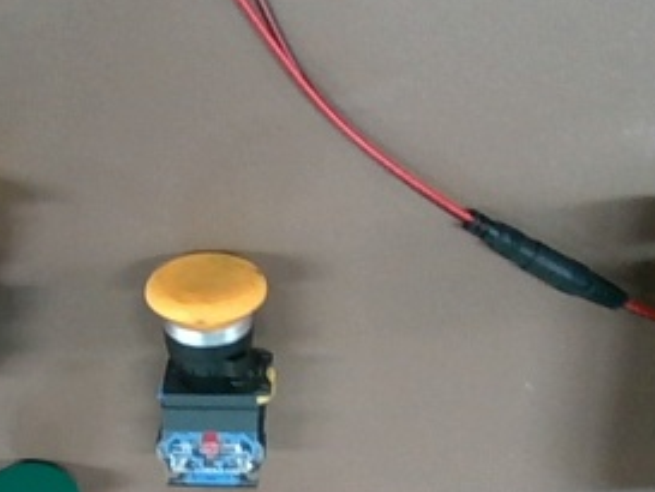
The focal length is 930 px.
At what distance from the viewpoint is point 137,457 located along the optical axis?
1.138 feet

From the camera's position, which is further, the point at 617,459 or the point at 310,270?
the point at 617,459

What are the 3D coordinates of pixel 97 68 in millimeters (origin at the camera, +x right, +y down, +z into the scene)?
(-71, -54, 285)

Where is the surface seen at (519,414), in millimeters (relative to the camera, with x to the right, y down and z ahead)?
(68, 61, 343)

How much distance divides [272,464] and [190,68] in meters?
0.152

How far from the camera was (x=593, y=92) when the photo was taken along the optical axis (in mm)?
297

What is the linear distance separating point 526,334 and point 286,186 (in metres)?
0.099

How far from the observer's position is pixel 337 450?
34.8 centimetres

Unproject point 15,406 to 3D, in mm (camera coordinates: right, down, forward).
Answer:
(-117, 60, 335)

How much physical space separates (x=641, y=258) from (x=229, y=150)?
0.139 metres

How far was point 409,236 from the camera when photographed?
1.028 feet

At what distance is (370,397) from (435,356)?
1.09 inches

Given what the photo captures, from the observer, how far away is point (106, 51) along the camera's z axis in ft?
0.928

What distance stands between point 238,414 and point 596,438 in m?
0.135

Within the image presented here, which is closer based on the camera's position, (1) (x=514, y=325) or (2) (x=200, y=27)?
(2) (x=200, y=27)

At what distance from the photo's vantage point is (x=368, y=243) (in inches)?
12.34

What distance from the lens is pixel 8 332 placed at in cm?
32.2

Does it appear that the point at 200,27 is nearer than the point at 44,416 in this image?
Yes

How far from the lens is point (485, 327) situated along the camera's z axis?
32.8 cm

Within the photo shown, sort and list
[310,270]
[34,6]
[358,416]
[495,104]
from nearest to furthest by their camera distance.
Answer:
[34,6] → [495,104] → [310,270] → [358,416]

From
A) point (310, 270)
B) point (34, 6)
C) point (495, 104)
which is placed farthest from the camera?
point (310, 270)

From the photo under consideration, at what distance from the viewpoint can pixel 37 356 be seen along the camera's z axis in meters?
0.327

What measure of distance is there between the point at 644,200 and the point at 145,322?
16.8 cm
